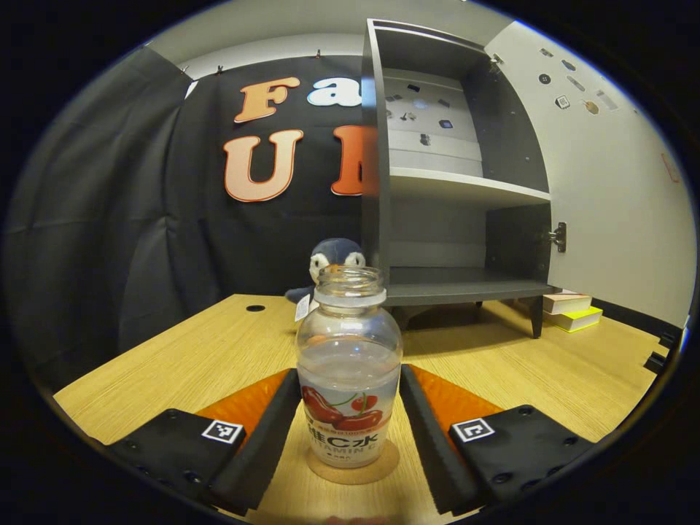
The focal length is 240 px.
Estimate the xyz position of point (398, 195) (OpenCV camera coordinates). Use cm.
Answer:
(10.4, -16.3, 47.5)

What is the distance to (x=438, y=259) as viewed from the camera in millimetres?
572

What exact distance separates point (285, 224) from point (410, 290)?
1.699ft

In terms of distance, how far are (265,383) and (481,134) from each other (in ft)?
2.617

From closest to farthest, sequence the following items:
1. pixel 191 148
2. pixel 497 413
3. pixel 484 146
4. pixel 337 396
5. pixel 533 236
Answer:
pixel 497 413, pixel 337 396, pixel 533 236, pixel 484 146, pixel 191 148

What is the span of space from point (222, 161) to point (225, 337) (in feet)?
2.344

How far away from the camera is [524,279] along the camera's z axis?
386 mm

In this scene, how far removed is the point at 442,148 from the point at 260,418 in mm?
717

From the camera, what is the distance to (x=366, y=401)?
0.107 meters

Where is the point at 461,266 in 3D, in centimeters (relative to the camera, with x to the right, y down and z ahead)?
(29.9, 1.1, 57.7)

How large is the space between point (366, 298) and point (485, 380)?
306mm

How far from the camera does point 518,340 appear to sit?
37.3cm

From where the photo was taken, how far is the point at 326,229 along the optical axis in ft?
2.393

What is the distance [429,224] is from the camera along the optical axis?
0.558m

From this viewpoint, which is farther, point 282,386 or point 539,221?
point 539,221

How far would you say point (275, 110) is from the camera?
0.690 m

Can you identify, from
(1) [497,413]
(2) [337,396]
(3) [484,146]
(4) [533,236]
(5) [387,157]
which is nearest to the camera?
(1) [497,413]

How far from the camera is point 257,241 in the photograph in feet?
2.423

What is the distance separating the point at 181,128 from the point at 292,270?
2.805ft

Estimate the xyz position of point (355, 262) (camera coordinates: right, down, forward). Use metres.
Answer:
(0.009, 0.001, 0.387)

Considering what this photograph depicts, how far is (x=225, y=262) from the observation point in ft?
2.468

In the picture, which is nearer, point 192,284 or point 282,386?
point 282,386

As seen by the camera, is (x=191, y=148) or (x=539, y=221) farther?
(x=191, y=148)
